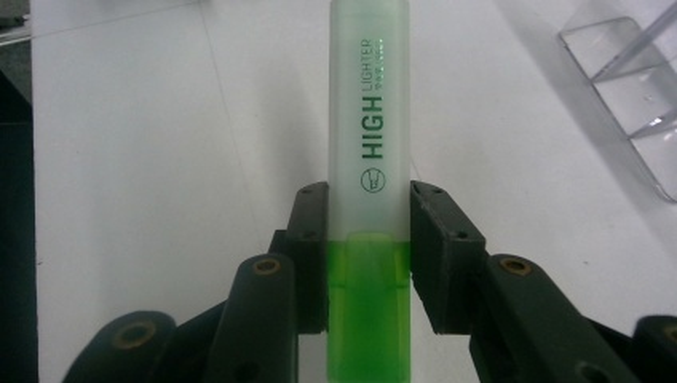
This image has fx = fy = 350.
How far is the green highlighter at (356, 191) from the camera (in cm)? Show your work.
Actual span ≈ 1.9 cm
Opposite edges: (329, 191), (407, 191)
Span in the image = 407 - 329 = 78 px
Depth = focal length × actual span / span in the image = 350 × 1.9 / 78 = 8.5 cm
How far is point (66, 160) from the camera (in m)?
0.190
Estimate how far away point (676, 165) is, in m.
0.191
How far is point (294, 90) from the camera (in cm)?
21.0
